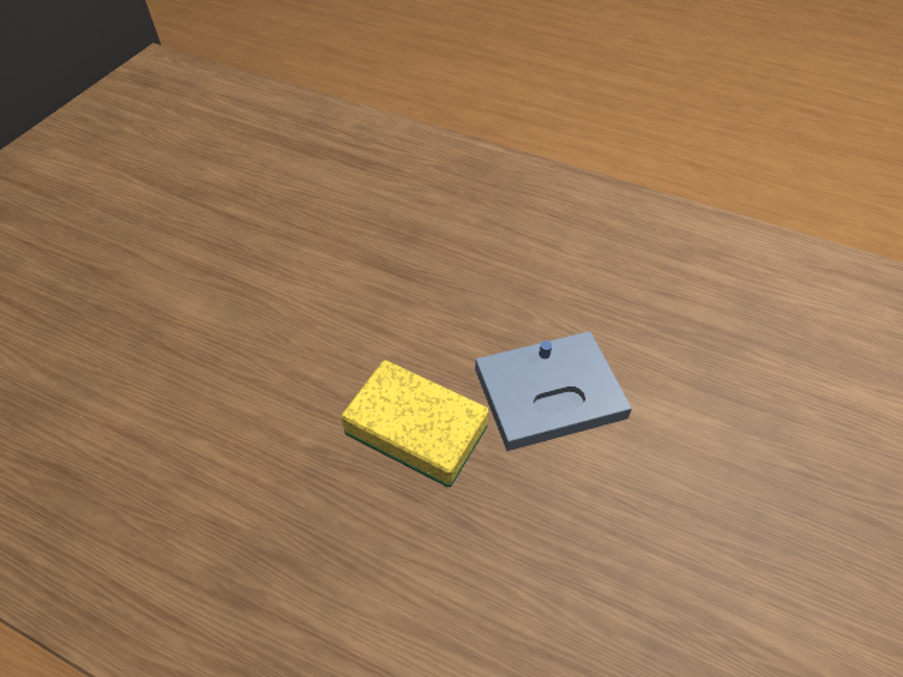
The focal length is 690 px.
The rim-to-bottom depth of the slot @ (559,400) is 0.8 centimeters.
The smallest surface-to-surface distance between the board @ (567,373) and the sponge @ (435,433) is 0.8 centimeters.
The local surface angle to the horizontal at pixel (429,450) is 1°.
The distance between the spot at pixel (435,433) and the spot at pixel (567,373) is 12.9 centimeters.
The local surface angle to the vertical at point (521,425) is 90°.
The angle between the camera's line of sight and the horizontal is 52°.
